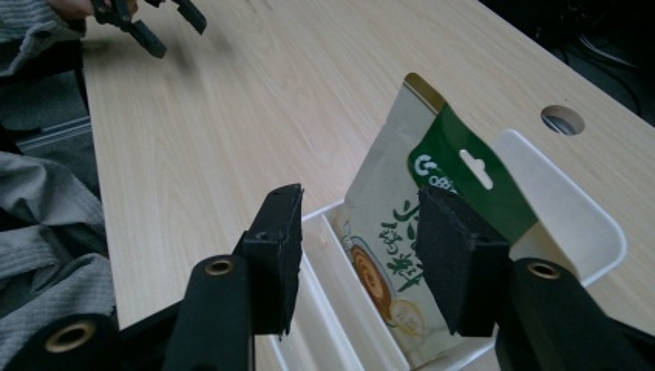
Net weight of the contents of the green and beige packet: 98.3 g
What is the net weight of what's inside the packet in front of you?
98.3 g
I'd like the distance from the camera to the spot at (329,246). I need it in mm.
309 mm.
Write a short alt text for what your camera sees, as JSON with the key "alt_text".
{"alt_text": "Black gripper fingers in front of a green and beige food packet standing in a white container on a pale wooden table."}
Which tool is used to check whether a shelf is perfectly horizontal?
A spirit level
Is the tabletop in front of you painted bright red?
No, it has a pale wood-grain surface.
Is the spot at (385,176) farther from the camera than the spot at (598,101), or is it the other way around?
The spot at (598,101).
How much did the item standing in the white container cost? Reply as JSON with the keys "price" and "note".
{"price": null, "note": "The photo doesn't show what it cost, so I can't tell."}
